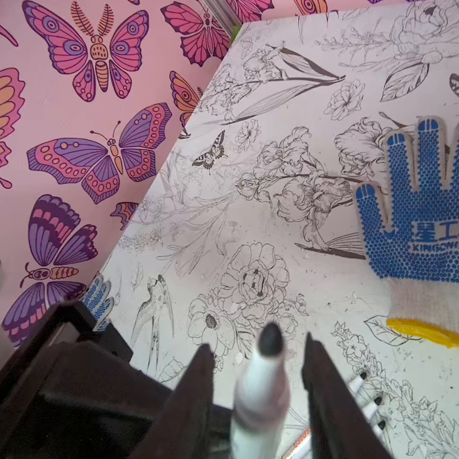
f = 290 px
Q: which closer to fingertip, the black cap @ (270, 344) or the blue-dotted glove
A: The black cap
